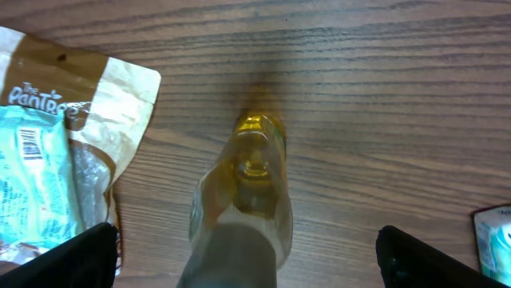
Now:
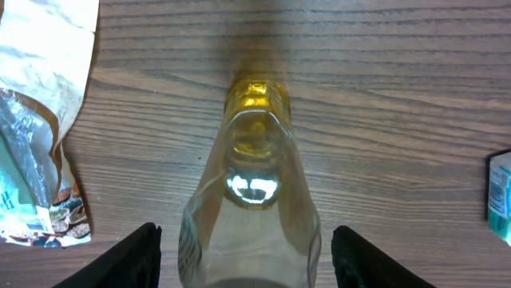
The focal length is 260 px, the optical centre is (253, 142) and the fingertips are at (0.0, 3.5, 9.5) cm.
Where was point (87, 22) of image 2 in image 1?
[150, 97]
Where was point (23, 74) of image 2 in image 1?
[100, 133]
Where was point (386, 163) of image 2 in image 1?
[382, 215]
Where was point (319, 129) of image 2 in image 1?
[323, 183]
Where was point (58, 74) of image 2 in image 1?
[123, 133]
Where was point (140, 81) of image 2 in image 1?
[181, 139]
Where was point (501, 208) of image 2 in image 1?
[490, 262]
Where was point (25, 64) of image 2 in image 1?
[102, 126]
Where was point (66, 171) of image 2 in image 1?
[112, 209]
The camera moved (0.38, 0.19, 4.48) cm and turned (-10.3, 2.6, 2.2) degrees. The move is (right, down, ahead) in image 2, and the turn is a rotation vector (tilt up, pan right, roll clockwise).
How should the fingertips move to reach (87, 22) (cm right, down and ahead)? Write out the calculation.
Match in image 1: (150, 97)
Lens distortion: small
Corrected for the turn = (150, 97) rotated by (10.3, -2.6, -2.2) degrees = (128, 50)
Parallax in x = 128 - 87 = 41 px
Pixels from centre = 128 - 253 = -125 px
Depth = (focal length × move right - pixels from centre × move ahead) / parallax = (260 × 0.38 - (-125) × 4.48) / 41 = (98.8 - (-560)) / 41 = 658.8 / 41 = 16.1 cm
Right of the camera = (x - centre x) × depth / focal length = (87 - 253) × 16.1 / 260 = -10.3 cm
Down from the camera = (y - centre y) × depth / focal length = (22 - 142) × 16.1 / 260 = -7.4 cm
From the fingertips = (right, down, depth) - fingertips = (-10.3, -7.4, 16.1) - (0.0, 3.5, 9.5) = (-10.3, -10.9, 6.6) cm
Would the fingertips close on that exact spot? no
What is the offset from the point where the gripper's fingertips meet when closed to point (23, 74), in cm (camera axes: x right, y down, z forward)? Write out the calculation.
Match in image 1: (100, 133)
Lens distortion: small
Corrected for the turn = (100, 133) rotated by (10.3, -2.6, -2.2) degrees = (79, 91)
Parallax in x = 79 - 23 = 56 px
Pixels from centre = 79 - 253 = -174 px
Depth = (focal length × move right - pixels from centre × move ahead) / parallax = (260 × 0.38 - (-174) × 4.48) / 56 = (98.8 - (-779.52)) / 56 = 878.32 / 56 = 15.7 cm
Right of the camera ≈ -14.1 cm
Down from the camera ≈ -4.2 cm
From the fingertips = (right, down, depth) - fingertips = (-14.1, -4.2, 15.7) - (0.0, 3.5, 9.5) = (-14.1, -7.7, 6.2) cm
Would the fingertips close on that exact spot? no
